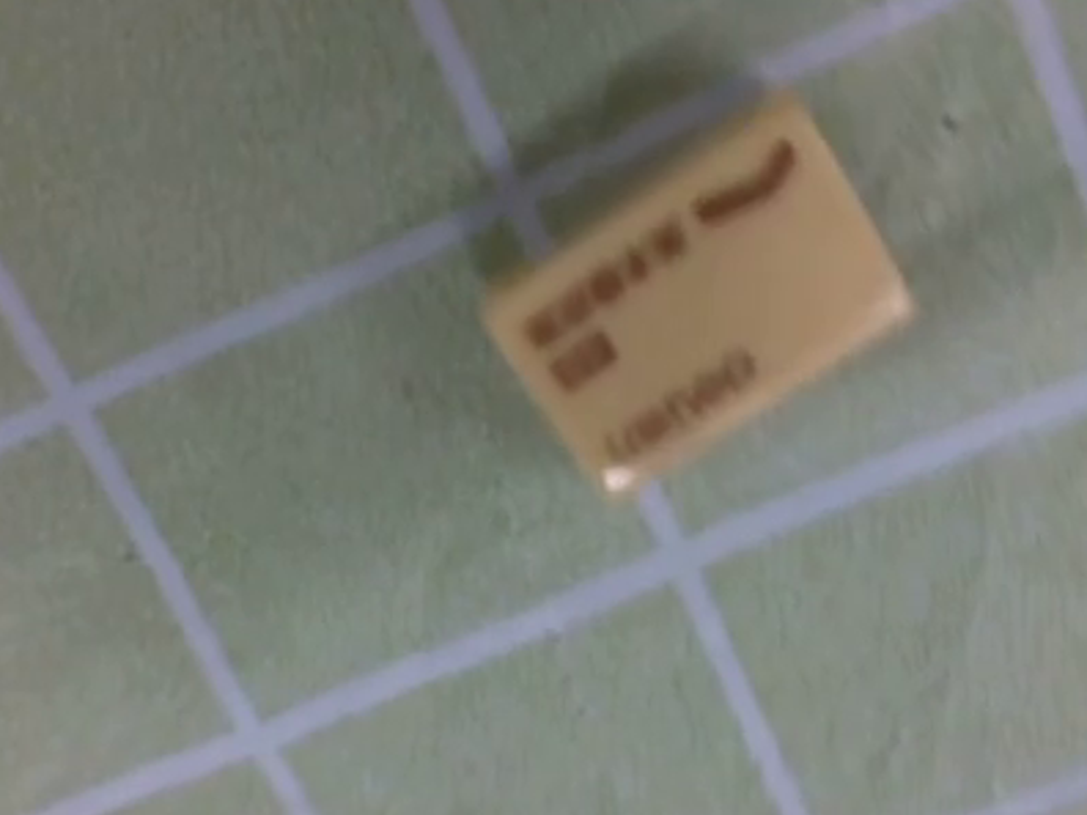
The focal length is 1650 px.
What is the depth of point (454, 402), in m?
0.172
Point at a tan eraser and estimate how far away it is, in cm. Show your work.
Pixel: (745, 273)
Endpoints: (539, 403), (857, 198)
Apparent size = √((857 - 539)² + (403 - 198)²) = 378 px
Actual size ≈ 3.5 cm
Distance = focal length · actual size / apparent size = 1650 · 3.5 / 378 = 15.3 cm
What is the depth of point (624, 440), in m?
0.160
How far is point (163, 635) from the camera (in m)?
0.182
